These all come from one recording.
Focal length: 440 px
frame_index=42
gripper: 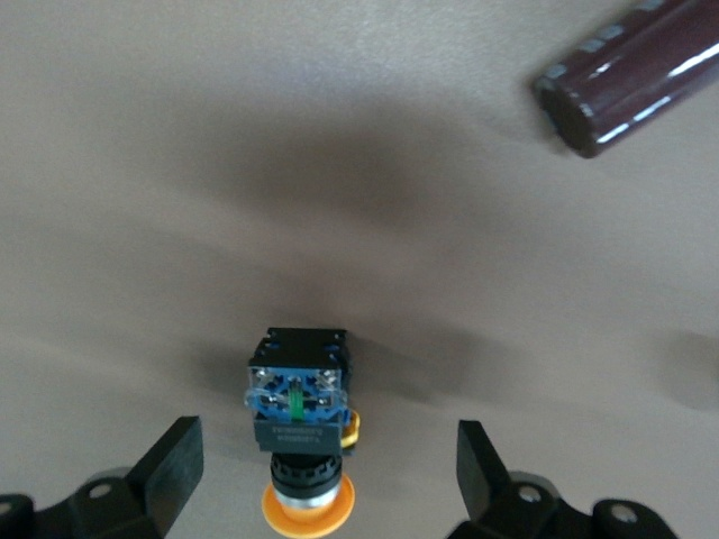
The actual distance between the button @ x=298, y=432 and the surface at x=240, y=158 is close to 10.1 cm.
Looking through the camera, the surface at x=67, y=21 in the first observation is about 13.8 cm away.
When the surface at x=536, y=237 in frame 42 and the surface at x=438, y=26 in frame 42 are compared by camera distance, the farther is the surface at x=536, y=237 in frame 42.
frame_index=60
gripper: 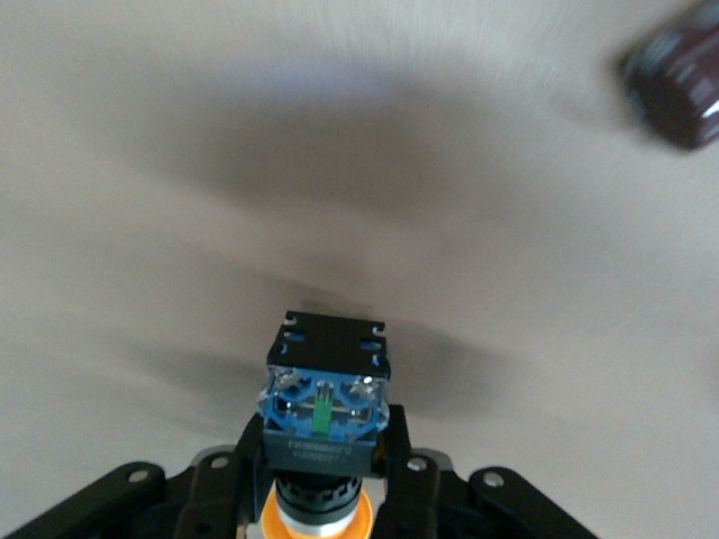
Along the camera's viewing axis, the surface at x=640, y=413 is 16.4 cm out.
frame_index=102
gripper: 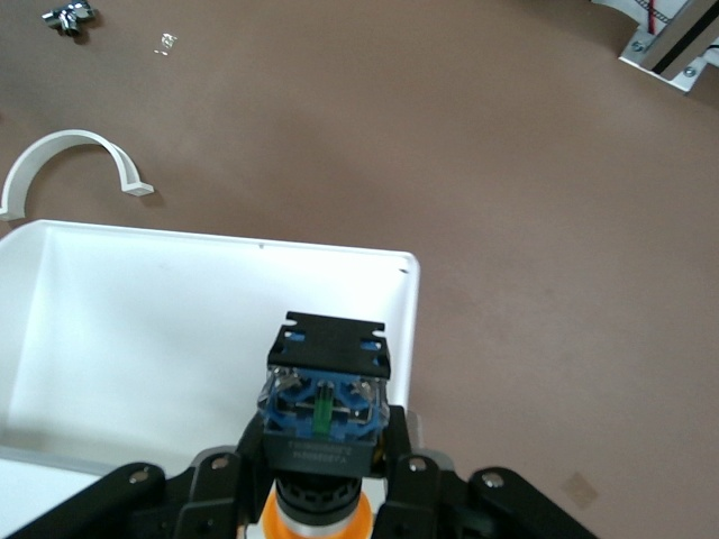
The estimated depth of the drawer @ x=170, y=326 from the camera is 28.6 cm.
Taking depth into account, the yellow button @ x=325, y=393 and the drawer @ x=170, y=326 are 19.9 cm apart.
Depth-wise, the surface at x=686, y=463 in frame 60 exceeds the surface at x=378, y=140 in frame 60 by 4.4 cm.
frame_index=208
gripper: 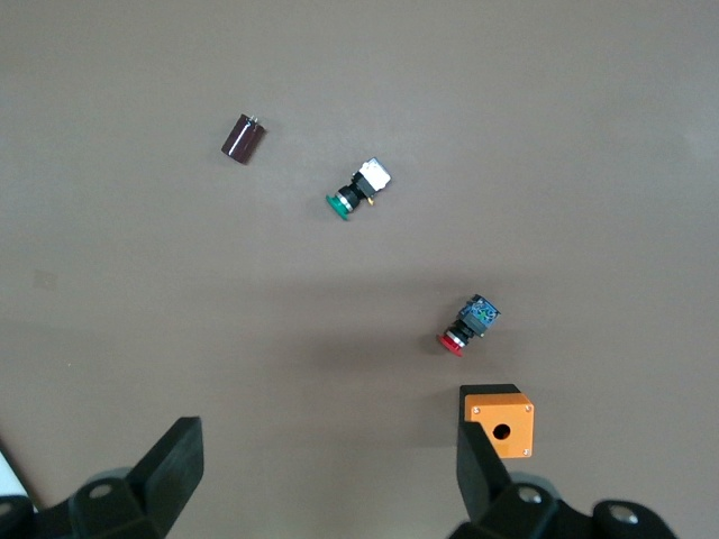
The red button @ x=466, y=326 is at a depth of 55.2 cm.
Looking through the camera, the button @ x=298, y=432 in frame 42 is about 16.0 cm away.
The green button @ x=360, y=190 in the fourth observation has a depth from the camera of 52.2 cm.
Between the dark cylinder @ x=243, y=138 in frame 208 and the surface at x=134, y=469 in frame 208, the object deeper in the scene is the dark cylinder @ x=243, y=138 in frame 208.
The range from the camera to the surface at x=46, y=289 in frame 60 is 15.5 cm.
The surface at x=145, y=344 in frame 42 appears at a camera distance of 18.2 cm.
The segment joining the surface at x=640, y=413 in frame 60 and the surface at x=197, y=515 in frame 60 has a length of 15.9 cm.
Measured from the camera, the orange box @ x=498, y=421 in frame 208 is 53.1 cm away.
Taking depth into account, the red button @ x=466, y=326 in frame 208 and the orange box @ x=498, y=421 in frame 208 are 12.2 cm apart.
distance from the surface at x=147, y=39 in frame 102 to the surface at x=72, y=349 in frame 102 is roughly 44.2 cm
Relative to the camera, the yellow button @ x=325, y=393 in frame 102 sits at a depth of 12.4 cm.
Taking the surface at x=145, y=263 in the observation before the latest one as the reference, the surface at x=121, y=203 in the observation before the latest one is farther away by 24.6 cm.
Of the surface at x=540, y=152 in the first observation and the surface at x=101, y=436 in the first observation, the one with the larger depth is the surface at x=101, y=436 in the first observation.
